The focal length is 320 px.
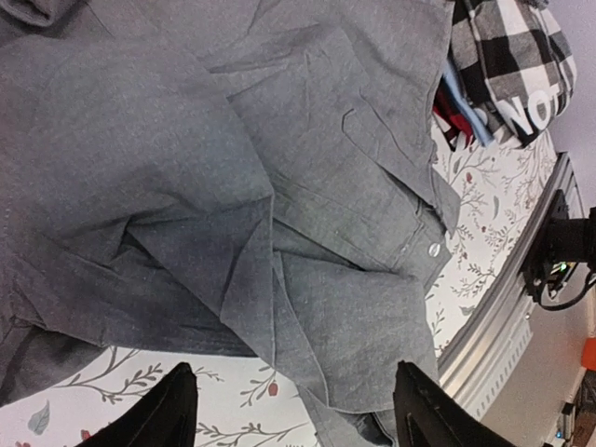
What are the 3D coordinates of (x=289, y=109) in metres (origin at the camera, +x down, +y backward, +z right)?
(-0.064, -0.177, -0.004)

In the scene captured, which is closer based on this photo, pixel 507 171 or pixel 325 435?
pixel 325 435

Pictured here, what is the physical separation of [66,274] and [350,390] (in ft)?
0.541

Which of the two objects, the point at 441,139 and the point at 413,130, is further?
the point at 441,139

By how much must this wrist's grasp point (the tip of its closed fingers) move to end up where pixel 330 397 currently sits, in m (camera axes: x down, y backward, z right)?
(0.045, -0.060, 0.019)

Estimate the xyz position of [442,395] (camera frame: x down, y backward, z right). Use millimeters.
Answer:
(47, -69, 39)

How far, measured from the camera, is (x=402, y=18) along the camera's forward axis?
227 millimetres

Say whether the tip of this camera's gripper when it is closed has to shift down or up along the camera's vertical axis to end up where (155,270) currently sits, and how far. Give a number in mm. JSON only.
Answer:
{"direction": "up", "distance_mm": 25}

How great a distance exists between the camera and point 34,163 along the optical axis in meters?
0.113

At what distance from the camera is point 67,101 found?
114 mm

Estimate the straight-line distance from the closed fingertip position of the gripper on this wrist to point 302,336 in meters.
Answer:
0.050

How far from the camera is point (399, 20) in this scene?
0.228m

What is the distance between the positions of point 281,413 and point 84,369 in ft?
0.438

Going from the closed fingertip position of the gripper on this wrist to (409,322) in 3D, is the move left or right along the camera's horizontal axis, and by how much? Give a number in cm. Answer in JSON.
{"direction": "right", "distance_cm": 7.4}

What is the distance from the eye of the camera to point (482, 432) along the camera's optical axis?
51 mm

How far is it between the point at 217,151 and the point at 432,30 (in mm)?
215

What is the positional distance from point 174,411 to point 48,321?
0.086m

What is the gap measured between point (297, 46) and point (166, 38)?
0.088 metres

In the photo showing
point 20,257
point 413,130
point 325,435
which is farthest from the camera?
point 413,130

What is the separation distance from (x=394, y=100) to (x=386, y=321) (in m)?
0.175

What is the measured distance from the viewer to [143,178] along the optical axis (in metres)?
0.132

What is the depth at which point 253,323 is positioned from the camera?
14.3 cm

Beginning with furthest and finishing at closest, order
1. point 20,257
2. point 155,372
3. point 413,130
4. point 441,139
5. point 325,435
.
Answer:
point 441,139 > point 413,130 > point 325,435 > point 155,372 > point 20,257

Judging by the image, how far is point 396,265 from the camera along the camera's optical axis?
0.220 m

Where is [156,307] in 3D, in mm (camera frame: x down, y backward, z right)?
(46, -152, -73)

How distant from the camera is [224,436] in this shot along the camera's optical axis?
17.6 centimetres

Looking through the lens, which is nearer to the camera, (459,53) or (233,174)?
(233,174)
